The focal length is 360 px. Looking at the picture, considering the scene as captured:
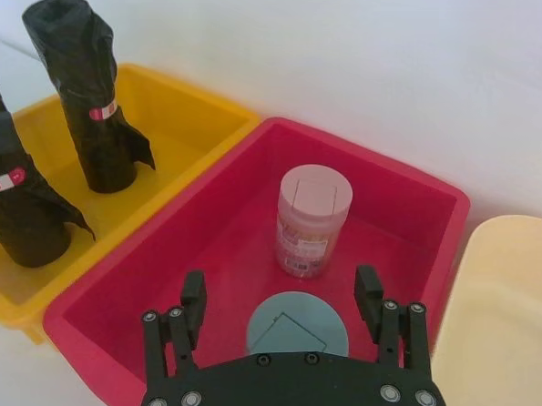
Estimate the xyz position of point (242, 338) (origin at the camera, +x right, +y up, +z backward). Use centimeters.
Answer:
(-2.0, -9.6, -25.3)

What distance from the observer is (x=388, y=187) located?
11.60 inches

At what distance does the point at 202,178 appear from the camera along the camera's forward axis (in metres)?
0.263

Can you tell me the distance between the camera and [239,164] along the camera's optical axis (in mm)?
289

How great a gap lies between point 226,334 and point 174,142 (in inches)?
8.69

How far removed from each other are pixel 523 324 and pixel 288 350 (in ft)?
0.703

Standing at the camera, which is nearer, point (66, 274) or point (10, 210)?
point (66, 274)

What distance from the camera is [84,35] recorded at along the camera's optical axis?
0.764 feet

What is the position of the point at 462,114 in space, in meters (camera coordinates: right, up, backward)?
(0.135, 0.063, -0.253)

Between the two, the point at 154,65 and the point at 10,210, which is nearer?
the point at 10,210

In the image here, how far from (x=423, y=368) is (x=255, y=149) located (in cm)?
22.0

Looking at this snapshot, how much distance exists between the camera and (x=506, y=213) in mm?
275

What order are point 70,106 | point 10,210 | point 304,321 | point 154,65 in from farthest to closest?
1. point 154,65
2. point 70,106
3. point 10,210
4. point 304,321

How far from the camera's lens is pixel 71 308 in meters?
0.189

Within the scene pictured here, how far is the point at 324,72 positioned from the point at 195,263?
187 mm

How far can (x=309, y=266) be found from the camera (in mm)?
271

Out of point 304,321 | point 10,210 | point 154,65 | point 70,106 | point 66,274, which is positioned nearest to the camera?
point 304,321

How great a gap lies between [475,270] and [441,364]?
80 mm

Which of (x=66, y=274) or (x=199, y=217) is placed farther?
(x=199, y=217)

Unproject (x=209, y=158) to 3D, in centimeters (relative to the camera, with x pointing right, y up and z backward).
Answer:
(-4.9, 3.5, -28.0)

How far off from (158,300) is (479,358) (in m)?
0.236

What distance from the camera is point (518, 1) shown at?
0.201 m

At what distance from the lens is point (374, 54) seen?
0.259m
